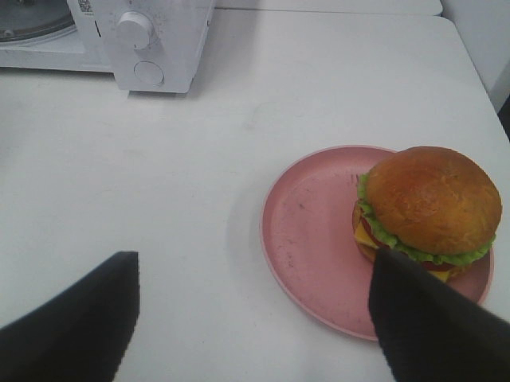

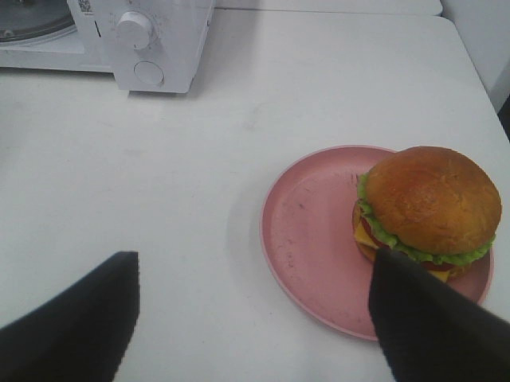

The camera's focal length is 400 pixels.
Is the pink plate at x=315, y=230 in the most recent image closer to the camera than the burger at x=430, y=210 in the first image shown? No.
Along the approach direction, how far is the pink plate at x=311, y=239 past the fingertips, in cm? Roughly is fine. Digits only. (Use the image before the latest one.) 24
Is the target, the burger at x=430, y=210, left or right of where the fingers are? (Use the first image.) right
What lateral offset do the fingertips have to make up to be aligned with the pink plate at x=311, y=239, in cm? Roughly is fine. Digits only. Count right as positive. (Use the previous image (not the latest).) 6
